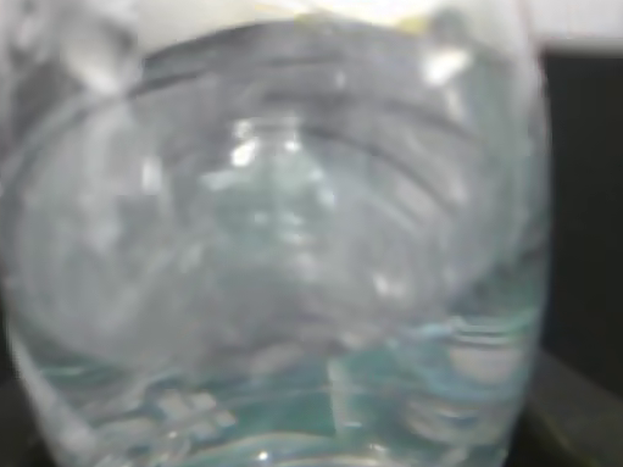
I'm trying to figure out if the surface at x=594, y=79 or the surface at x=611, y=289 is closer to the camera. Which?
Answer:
surface at x=611, y=289
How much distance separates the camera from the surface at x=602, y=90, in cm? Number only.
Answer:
26.5
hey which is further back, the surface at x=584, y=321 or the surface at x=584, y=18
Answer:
surface at x=584, y=18
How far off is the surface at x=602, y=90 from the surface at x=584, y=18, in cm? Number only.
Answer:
9.2
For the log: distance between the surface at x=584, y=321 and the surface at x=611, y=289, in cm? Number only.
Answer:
1.6
